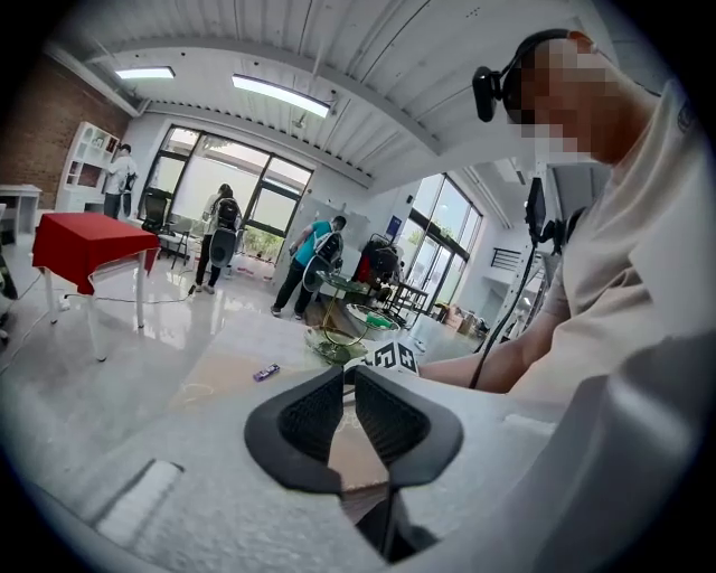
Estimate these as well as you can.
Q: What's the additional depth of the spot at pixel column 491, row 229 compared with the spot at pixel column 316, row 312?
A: about 252 cm
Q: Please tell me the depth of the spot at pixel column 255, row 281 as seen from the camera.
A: about 299 cm
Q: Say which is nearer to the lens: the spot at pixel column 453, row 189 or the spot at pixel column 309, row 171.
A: the spot at pixel column 309, row 171
